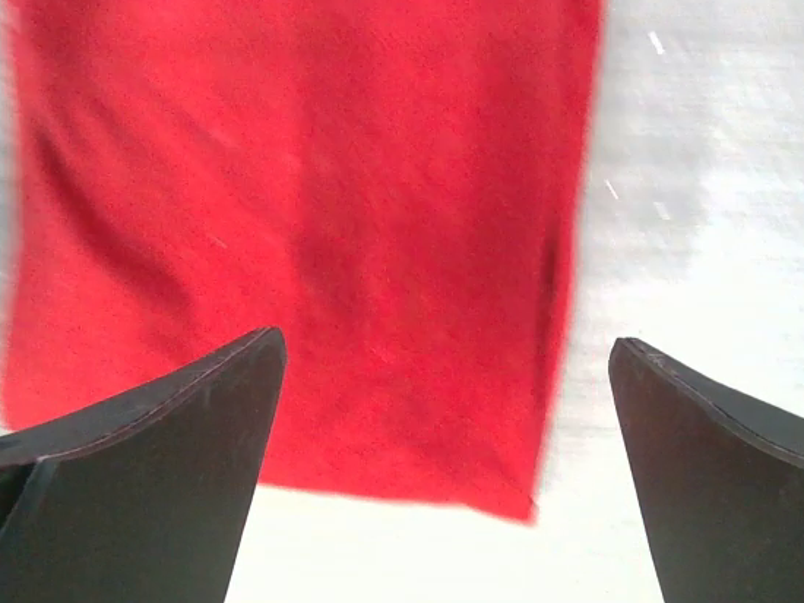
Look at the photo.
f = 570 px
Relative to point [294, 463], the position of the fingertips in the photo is higher.
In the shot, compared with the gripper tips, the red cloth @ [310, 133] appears higher.
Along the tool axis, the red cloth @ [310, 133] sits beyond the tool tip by 9.8 centimeters.
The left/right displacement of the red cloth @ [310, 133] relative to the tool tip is 5.1 centimeters left.
